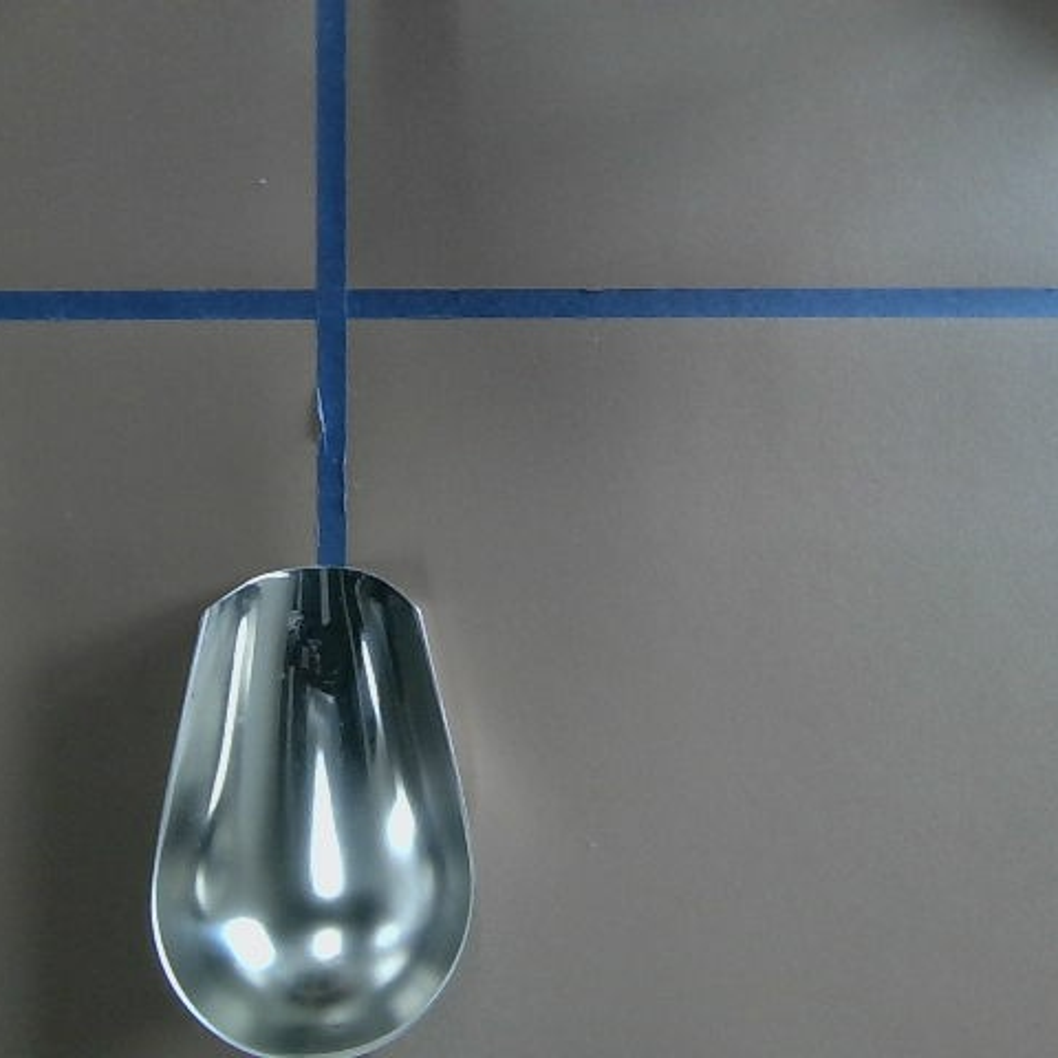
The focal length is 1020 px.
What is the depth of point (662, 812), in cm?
35.0
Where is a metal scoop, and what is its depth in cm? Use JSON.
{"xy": [311, 871], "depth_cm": 32.4}
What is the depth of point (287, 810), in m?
0.324
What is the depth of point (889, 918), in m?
0.352
